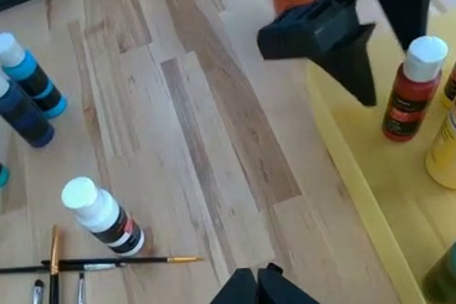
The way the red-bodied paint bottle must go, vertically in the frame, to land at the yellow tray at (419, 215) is down.
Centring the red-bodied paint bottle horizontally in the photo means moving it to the left.
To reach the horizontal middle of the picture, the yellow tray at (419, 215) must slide left.
